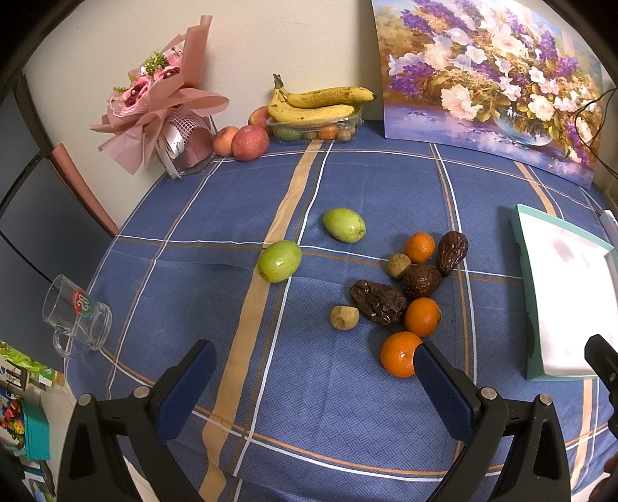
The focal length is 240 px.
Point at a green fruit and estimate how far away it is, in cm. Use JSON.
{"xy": [280, 260], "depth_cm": 24.1}
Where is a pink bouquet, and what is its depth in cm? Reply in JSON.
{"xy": [177, 96], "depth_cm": 28.0}
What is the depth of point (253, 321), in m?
0.239
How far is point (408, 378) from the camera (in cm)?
18.4
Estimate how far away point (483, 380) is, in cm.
16.4
